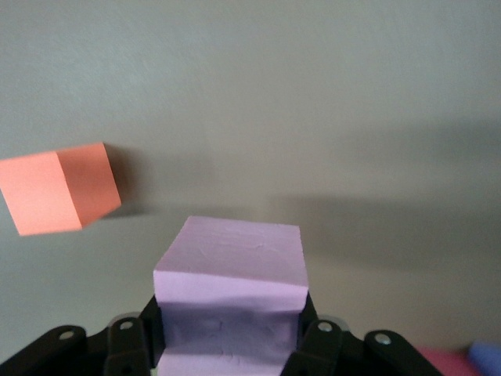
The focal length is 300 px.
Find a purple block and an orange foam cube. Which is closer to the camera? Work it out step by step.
Purple block: at (230, 278), depth ≈ 12.0 cm
Orange foam cube: at (56, 191), depth ≈ 23.3 cm
Compare the depths: 12.0 < 23.3
Answer: purple block
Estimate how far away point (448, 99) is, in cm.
23.3
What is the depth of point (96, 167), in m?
0.267
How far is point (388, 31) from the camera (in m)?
0.224
